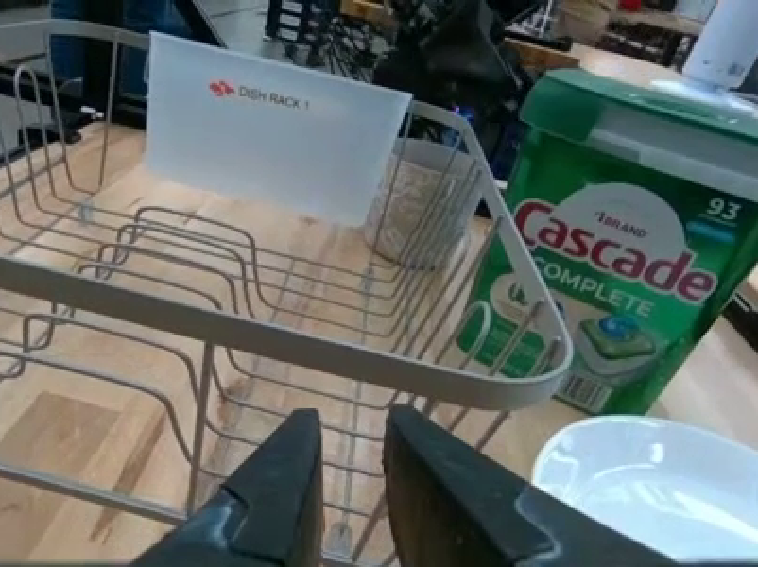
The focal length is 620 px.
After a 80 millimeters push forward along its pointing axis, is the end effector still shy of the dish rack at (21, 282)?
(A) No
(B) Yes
A
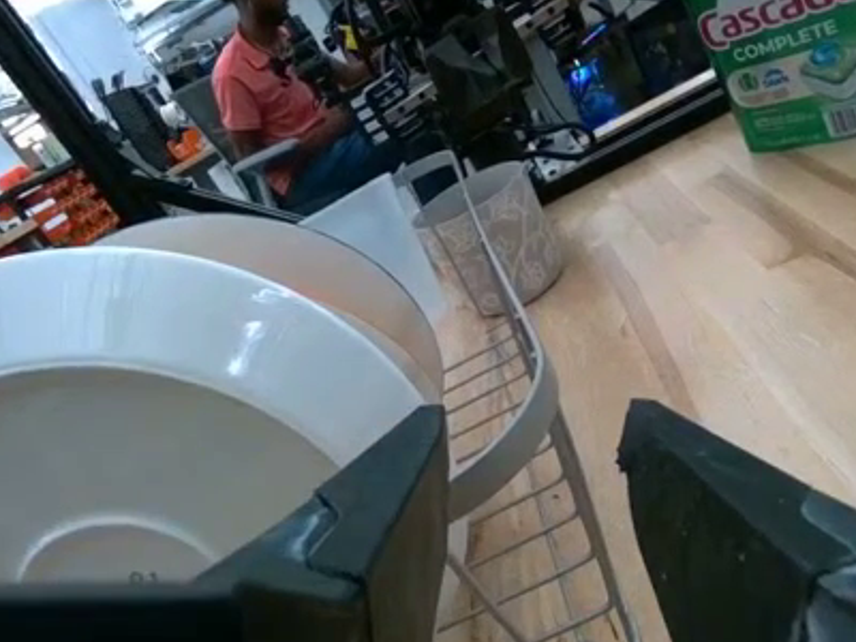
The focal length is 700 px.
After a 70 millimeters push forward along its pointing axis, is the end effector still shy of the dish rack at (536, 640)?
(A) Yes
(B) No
A
